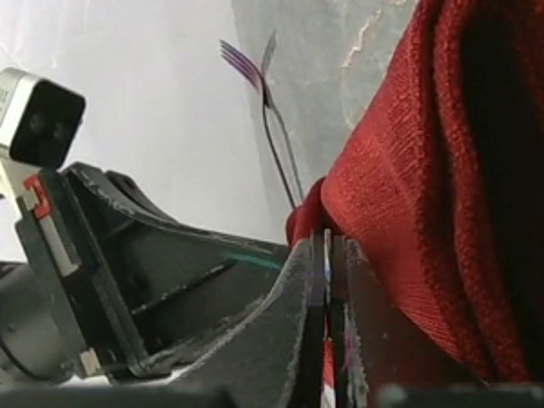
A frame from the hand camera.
Prompt: Of the two, the layered cloth at 526,171 and point 113,245, which is closest to the camera?
Response: The layered cloth at 526,171

Prompt: For this image, determine the depth of point 401,111. Use centimeters. Round it. Write numbers in words.
Response: Ten centimetres

Prompt: How far is the layered cloth at 526,171 from point 113,245? Use centimeters. Round it. Write numbers in words.
Response: Twenty-six centimetres

Prompt: Compute the norm of the vector from point 202,19 to point 258,189. Use centimeters. Round it. Write numbers in words.
Response: Seventeen centimetres

